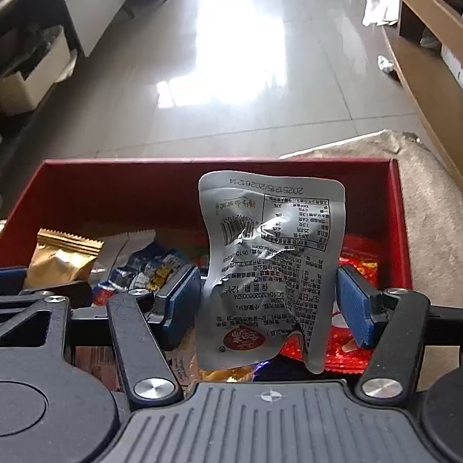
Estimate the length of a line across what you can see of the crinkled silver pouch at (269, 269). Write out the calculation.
Actual span ≈ 7.0 cm
Edge pixels: (268, 361), (272, 176)
Span in pixels = √((272 − 268)² + (361 − 176)²) = 185 px
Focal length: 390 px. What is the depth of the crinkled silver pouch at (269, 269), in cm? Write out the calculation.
Distance = focal length × actual span ÷ span in pixels = 390 × 7.0 ÷ 185 = 14.8 cm
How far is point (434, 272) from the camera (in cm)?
25.1
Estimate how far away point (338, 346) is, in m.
0.17
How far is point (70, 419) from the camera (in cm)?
4.5
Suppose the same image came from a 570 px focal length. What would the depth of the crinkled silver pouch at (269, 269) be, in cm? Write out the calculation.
Distance = focal length × actual span ÷ span in pixels = 570 × 7.0 ÷ 185 = 21.6 cm
